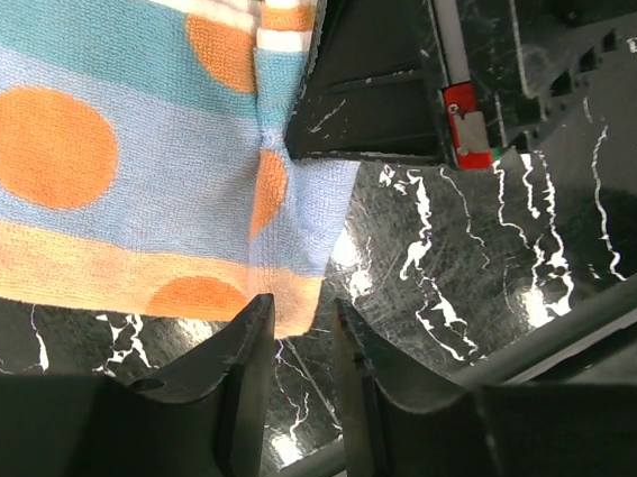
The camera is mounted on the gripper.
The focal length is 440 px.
(1) In terms of distance from the camera, does point x=274, y=64 exceed point x=509, y=345? Answer in JSON.
Solution: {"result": false}
(2) Less than 70 millimetres from the camera: is that where point x=303, y=143 is? Answer in JSON.
Solution: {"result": false}
(3) Distance, point x=372, y=364 to point x=509, y=345? [mm] Answer in JSON.
Solution: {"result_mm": 185}
(4) point x=457, y=367 or point x=61, y=124 nearer to camera
Answer in JSON.
Solution: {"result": "point x=61, y=124"}
(5) camera to point x=372, y=364 longer than camera to point x=325, y=420? Answer in JSON.
Solution: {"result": false}
